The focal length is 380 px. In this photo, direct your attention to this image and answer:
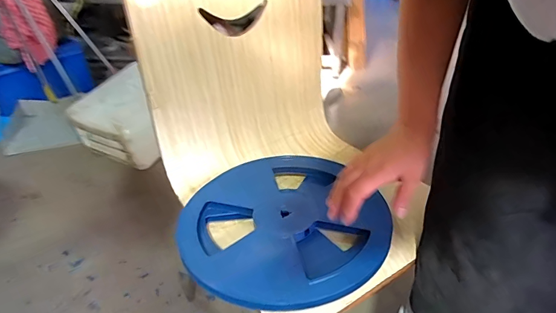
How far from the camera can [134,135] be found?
1294 millimetres

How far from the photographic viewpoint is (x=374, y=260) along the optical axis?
1.645 feet

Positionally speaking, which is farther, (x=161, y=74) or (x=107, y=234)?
(x=107, y=234)

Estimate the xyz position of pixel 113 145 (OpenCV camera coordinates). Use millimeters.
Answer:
(-564, -38, 1327)

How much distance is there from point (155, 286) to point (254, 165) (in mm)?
492

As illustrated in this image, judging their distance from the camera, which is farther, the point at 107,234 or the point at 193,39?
the point at 107,234

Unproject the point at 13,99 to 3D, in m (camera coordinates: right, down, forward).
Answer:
(-1.054, -0.228, 1.566)

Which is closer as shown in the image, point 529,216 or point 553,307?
point 529,216

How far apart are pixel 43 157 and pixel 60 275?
2.068 feet

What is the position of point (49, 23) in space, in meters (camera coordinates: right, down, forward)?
(-0.914, -0.534, 1.568)

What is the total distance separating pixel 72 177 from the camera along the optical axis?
138.2 centimetres

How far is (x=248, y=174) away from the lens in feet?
2.314

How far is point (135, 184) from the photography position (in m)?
1.286

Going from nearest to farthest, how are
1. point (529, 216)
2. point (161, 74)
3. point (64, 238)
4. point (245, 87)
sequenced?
point (529, 216)
point (161, 74)
point (245, 87)
point (64, 238)

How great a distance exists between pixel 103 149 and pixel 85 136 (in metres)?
0.074

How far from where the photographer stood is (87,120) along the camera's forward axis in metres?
1.319

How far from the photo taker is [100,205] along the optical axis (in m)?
1.235

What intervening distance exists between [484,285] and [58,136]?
1634 mm

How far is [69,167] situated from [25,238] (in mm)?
358

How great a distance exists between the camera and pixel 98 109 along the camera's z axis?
1299 mm

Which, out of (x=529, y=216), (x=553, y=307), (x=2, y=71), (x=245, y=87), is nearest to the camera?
(x=529, y=216)

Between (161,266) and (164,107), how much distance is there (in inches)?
21.67

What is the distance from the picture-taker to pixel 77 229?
1157 millimetres
